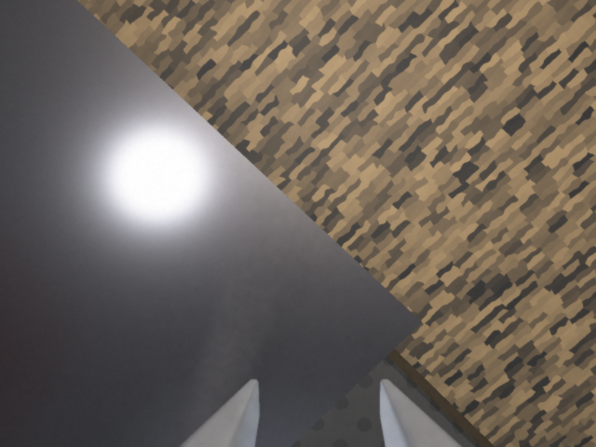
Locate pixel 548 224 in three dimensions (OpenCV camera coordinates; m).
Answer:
(0.528, 0.003, 1.132)

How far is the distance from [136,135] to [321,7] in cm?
90.4

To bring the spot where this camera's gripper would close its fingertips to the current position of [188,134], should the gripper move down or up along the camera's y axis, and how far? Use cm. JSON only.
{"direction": "up", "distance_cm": 8.7}

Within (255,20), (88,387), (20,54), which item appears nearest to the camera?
(20,54)

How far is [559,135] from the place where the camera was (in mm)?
1097

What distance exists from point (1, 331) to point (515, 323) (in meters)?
1.10

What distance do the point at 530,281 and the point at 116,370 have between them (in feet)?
3.47

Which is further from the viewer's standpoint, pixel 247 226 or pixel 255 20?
pixel 255 20

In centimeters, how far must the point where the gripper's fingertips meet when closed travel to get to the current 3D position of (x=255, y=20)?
105.1

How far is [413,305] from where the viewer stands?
1177mm

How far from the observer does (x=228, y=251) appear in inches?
10.70

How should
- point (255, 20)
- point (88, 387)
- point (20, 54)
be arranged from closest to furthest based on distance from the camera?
point (20, 54), point (88, 387), point (255, 20)

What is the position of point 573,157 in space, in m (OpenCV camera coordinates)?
(0.567, -0.135, 1.104)

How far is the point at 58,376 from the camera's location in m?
0.29

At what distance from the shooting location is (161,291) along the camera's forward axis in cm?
27.7

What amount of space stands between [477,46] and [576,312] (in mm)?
608

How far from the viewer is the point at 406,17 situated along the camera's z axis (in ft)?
3.50

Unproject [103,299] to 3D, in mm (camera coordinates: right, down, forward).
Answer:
(-101, 40, 279)

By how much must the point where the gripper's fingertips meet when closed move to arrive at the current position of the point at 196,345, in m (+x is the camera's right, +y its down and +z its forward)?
(-0.058, 0.021, 0.148)

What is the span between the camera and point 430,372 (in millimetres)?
1205

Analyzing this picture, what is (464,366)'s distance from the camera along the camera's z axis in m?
1.20

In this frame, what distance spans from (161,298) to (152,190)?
56 millimetres

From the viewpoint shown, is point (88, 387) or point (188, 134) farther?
point (88, 387)

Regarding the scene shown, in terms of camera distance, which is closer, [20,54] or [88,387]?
[20,54]

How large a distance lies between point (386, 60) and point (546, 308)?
2.084 feet

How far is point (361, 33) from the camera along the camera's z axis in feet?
3.53
